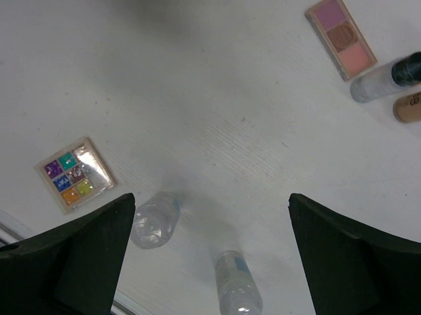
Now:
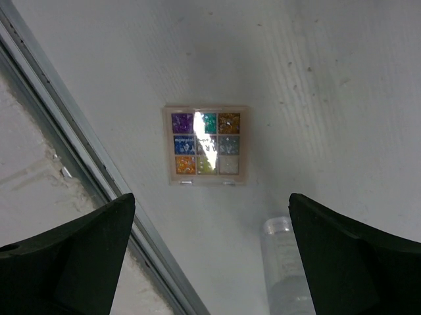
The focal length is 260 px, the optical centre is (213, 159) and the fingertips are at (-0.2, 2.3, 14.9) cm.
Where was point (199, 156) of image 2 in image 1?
[76, 184]
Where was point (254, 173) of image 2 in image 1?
[119, 175]
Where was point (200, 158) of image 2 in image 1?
[77, 185]
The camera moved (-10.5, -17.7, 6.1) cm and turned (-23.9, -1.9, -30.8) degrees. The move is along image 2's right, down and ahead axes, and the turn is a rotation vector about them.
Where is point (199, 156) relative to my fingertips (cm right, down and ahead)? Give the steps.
Same point in image 1: (76, 184)
Lens distortion: small
Without the rotation = (76, 184) rotated by (23.9, 1.9, 30.8) degrees = (110, -3)
Shift in y = -3 − 156 = -159 px
Pixels from centre = -3 − 159 = -162 px
Depth = (focal length × move down − pixels from centre × move ahead) / shift = (260 × (-17.7) − (-162) × 6.1) / (-159) = (-4602 − (-988.2)) / (-159) = -3613.8 / (-159) = 22.7 cm
Right of the camera = (x − centre x) × depth / focal length = (199 − 213) × 22.7 / 260 = -1.2 cm
Down from the camera = (y − centre y) × depth / focal length = (156 − 159) × 22.7 / 260 = -0.3 cm
Offset = (right, down, depth) − fingertips = (-1.2, -0.3, 22.7) − (-0.2, 2.3, 14.9) = (-1.0, -2.6, 7.8) cm
Between the fingers? no
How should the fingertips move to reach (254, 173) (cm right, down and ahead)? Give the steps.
Same point in image 1: (119, 175)
Lens distortion: small
Without the rotation = (119, 175) rotated by (23.9, 1.9, 30.8) degrees = (155, 13)
Shift in y = 13 − 173 = -160 px
Pixels from centre = 13 − 159 = -146 px
Depth = (focal length × move down − pixels from centre × move ahead) / shift = (260 × (-17.7) − (-146) × 6.1) / (-160) = (-4602 − (-890.6)) / (-160) = -3711.4 / (-160) = 23.2 cm
Right of the camera = (x − centre x) × depth / focal length = (254 − 213) × 23.2 / 260 = 3.7 cm
Down from the camera = (y − centre y) × depth / focal length = (173 − 159) × 23.2 / 260 = 1.2 cm
Offset = (right, down, depth) − fingertips = (3.7, 1.2, 23.2) − (-0.2, 2.3, 14.9) = (3.9, -1.1, 8.3) cm
Between the fingers? no
